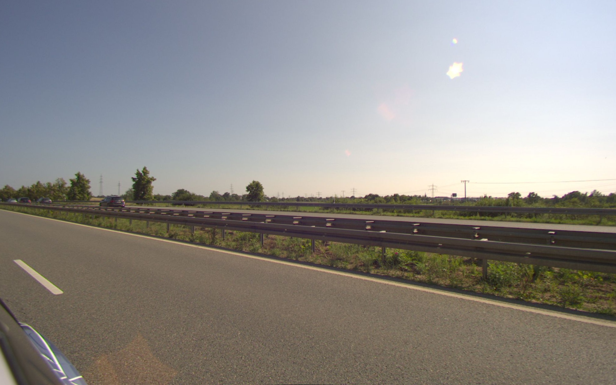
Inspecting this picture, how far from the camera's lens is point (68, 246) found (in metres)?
9.75

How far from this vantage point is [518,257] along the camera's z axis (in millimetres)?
5059

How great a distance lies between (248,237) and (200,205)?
3008 centimetres

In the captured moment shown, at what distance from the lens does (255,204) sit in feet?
105

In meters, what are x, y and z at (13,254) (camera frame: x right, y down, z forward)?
(-7.65, 1.61, 8.45)

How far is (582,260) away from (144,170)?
62974 mm

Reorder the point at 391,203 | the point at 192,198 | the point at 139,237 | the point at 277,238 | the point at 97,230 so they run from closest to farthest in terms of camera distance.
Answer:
the point at 277,238
the point at 139,237
the point at 97,230
the point at 391,203
the point at 192,198

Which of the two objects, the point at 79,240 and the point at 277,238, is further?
the point at 79,240

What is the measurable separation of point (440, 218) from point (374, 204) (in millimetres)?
9009

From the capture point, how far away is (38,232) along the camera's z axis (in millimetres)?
14044

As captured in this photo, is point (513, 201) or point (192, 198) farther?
point (192, 198)

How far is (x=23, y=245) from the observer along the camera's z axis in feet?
33.0

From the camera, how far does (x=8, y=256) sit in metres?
8.12

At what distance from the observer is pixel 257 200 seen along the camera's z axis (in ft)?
126

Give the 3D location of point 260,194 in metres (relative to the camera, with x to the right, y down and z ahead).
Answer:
(-5.10, 0.33, 38.18)

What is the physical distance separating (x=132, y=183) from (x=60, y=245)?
5298 centimetres

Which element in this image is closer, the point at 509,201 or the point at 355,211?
the point at 509,201

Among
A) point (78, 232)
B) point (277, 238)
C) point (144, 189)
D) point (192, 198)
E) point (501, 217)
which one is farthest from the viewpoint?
point (144, 189)

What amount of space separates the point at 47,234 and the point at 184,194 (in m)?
35.1

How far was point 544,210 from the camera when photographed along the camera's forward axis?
662 inches

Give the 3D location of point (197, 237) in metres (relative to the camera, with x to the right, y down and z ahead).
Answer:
(-3.67, 1.56, 11.08)

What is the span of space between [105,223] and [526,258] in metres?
19.9

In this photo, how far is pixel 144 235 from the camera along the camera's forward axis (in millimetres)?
13136
